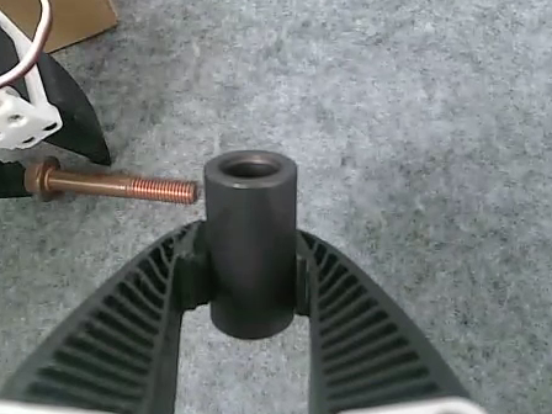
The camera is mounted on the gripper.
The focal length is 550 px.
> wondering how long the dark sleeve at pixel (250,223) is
4.3 cm
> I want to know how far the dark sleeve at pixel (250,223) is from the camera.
11.6 cm
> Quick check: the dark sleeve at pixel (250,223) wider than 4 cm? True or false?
False
